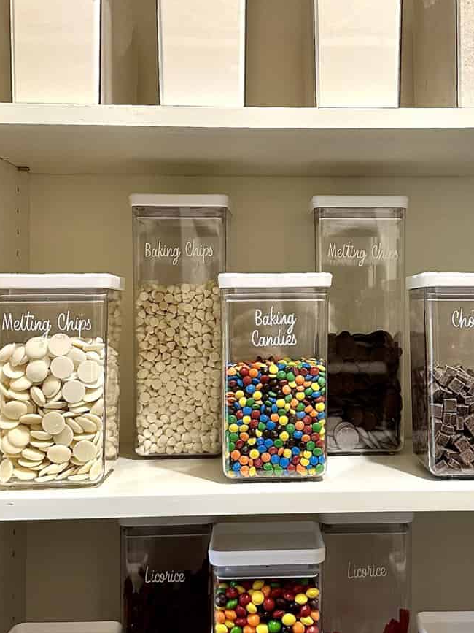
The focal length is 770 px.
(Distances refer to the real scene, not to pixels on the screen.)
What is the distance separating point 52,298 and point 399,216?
0.53 m

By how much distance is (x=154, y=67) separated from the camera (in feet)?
4.21

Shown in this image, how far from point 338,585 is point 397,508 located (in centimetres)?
25

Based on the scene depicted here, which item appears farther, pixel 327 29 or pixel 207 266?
pixel 207 266

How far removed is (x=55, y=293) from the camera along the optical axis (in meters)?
0.99

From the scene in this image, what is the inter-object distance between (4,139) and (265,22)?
510 mm

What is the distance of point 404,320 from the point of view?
1.16m

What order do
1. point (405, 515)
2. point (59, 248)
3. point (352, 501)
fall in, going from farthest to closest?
point (59, 248) → point (405, 515) → point (352, 501)

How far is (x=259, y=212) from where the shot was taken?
130 centimetres

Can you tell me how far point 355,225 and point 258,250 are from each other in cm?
20

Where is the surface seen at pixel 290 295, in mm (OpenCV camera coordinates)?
(70, -28, 1000)

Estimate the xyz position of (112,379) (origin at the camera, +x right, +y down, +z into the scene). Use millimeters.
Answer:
(-167, 85, 1057)

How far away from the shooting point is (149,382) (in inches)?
43.9

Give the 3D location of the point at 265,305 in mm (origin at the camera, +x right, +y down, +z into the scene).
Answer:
(38, -14, 1002)

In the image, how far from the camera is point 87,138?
1.03m

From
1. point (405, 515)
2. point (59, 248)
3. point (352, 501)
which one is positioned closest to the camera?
point (352, 501)

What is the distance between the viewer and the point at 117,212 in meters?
1.31

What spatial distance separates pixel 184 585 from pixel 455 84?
79 centimetres

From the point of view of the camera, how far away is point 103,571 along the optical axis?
130cm

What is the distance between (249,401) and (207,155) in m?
0.38

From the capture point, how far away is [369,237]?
3.80 feet

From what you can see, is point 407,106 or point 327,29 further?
point 407,106
